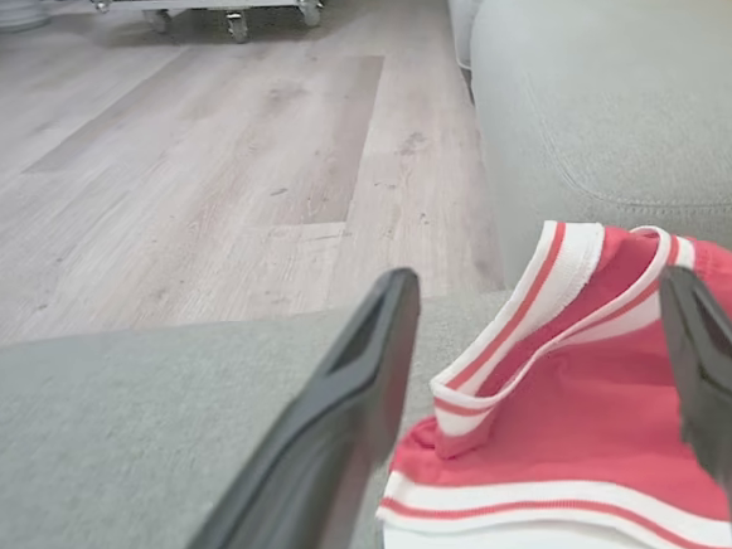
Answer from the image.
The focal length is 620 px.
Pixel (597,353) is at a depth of 21.3 cm.
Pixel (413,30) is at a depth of 242.0 cm.
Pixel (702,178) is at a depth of 46.1 cm.
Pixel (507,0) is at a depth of 115.6 cm.
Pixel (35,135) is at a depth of 170.9 cm.
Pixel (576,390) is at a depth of 21.7 cm.
